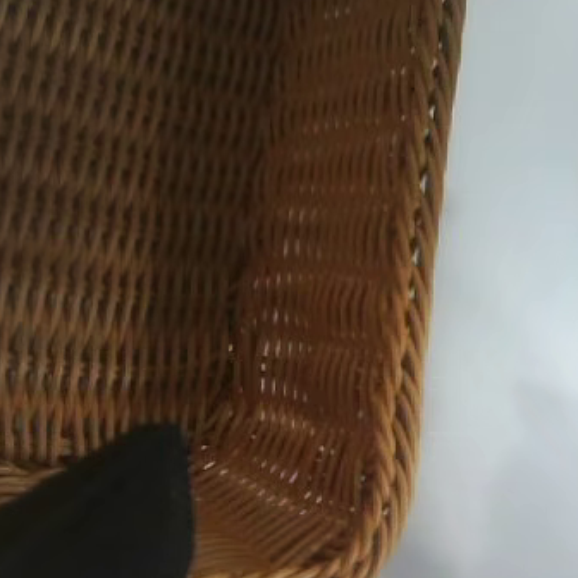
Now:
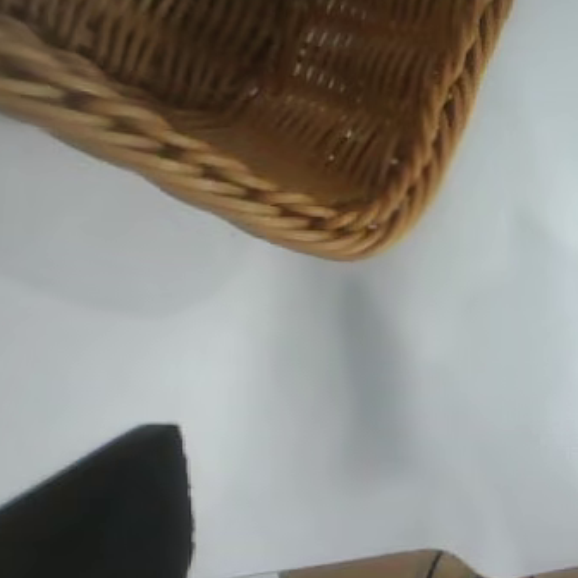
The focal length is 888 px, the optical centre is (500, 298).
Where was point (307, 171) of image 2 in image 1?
[292, 502]
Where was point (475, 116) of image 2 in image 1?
[449, 322]
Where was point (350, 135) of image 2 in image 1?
[322, 449]
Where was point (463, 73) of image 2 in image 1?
[404, 378]
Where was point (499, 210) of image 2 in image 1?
[499, 394]
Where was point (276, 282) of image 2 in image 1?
hidden
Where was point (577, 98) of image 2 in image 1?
[543, 259]
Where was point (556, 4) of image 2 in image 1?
[495, 185]
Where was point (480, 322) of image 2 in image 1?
[513, 503]
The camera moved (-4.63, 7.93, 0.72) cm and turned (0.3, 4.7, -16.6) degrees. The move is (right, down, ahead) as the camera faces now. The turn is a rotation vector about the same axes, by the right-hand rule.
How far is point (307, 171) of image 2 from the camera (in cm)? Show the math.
Same point in image 1: (292, 502)
Lens distortion: small
Without the rotation = (292, 502) rotated by (-0.3, -4.7, 16.6) degrees = (162, 432)
Parallax in y = 432 - 171 = 261 px
Pixels from centre = 432 - 298 = 134 px
Depth = (focal length * move down - pixels from centre * move ahead) / parallax = (888 * 7.93 - 134 * 0.72) / 261 = (7041.84 - 96.48) / 261 = 6945.36 / 261 = 26.6 cm
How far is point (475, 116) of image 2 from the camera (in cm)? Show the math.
Same point in image 1: (449, 322)
Lens distortion: small
Without the rotation = (449, 322) rotated by (-0.3, -4.7, 16.6) degrees = (371, 301)
Parallax in y = 301 - 116 = 185 px
Pixels from centre = 301 - 298 = 3 px
Depth = (focal length * move down - pixels from centre * move ahead) / parallax = (888 * 7.93 - 3 * 0.72) / 185 = (7041.84 - 2.16) / 185 = 7039.68 / 185 = 38.1 cm
